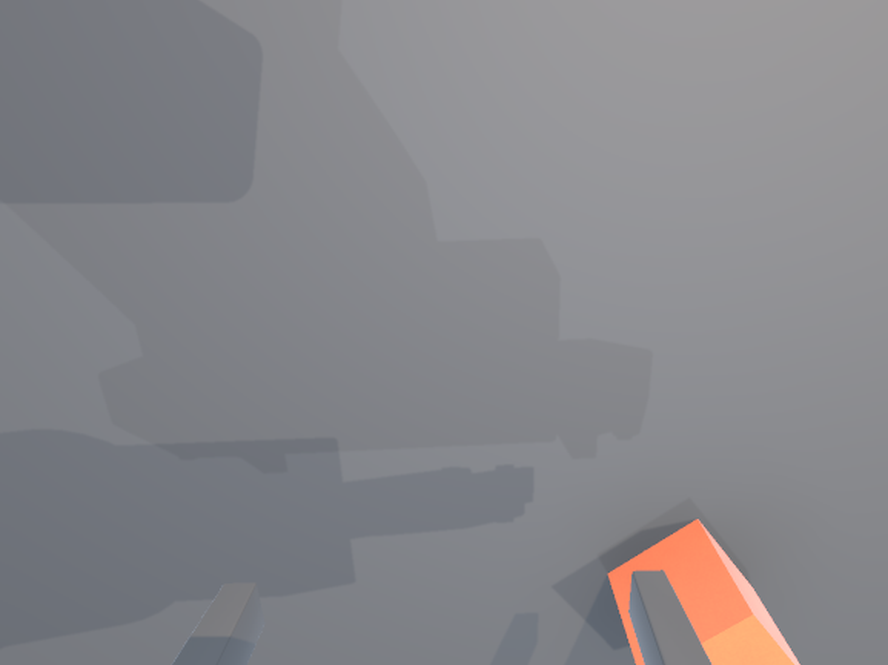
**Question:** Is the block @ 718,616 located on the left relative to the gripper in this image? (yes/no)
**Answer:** No.

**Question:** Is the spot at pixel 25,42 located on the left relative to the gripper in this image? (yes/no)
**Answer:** Yes.

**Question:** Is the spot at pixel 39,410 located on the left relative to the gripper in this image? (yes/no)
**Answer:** Yes.

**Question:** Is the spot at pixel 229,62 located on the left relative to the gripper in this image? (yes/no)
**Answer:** Yes.

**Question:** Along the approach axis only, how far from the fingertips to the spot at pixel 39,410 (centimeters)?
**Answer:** For the fingertips to be even with the spot at pixel 39,410, the arm must advance 4.1cm.

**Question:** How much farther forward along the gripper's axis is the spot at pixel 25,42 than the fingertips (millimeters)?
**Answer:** The along-axis distance from the fingertips to the spot at pixel 25,42 works out to 41mm.

